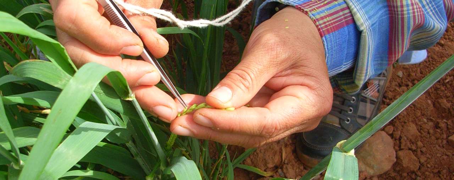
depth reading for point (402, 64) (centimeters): 88.7
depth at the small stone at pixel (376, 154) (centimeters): 78.1
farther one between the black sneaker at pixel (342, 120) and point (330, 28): black sneaker at pixel (342, 120)
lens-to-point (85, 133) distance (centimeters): 43.6
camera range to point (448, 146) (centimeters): 79.7
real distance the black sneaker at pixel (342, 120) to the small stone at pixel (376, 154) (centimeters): 7.7
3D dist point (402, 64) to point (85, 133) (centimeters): 64.2
